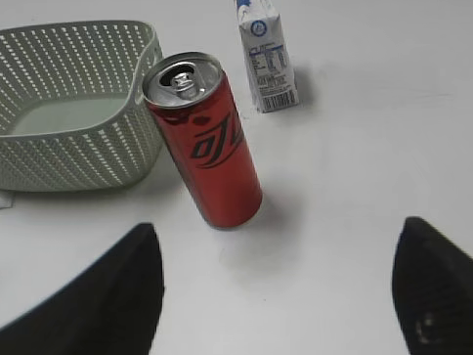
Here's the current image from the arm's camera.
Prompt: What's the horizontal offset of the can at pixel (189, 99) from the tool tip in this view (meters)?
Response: Left: 0.052 metres.

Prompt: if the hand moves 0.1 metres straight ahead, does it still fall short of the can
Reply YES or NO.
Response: YES.

